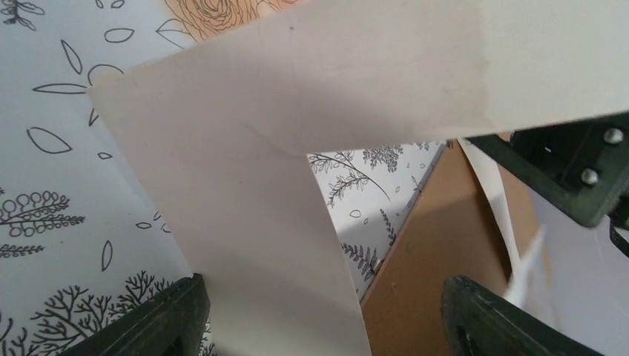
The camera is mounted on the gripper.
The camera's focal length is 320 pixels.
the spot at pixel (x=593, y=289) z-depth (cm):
42.2
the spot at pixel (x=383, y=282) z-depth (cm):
16.8
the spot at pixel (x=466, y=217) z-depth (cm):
25.7
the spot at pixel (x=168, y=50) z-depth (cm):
10.2
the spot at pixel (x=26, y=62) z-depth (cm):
7.7
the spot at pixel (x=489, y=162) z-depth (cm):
29.7
